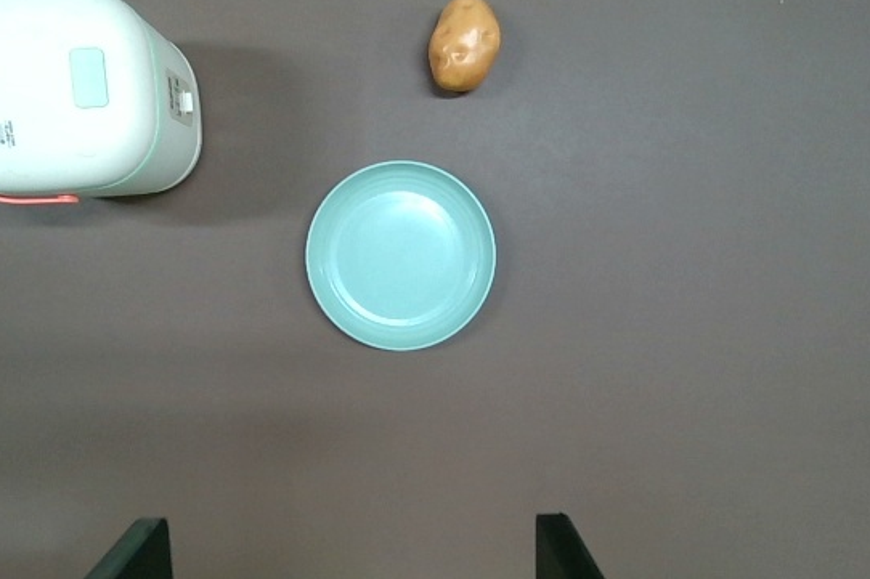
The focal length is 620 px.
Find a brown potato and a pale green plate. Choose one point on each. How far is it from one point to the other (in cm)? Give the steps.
Brown potato: pixel (463, 42), depth ≈ 58.9 cm
Pale green plate: pixel (400, 255), depth ≈ 66.1 cm
Offset across the image ≈ 20.8 cm
Depth offset = 66.1 − 58.9 = 7.2 cm
Straight-line distance = √(offset across the image² + depth offset²) = √(20.8² + 7.2²) = 22.0 cm
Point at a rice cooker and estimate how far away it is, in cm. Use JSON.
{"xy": [40, 89], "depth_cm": 47.3}
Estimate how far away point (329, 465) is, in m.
0.694
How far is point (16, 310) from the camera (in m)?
0.677
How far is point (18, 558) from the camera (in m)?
0.710
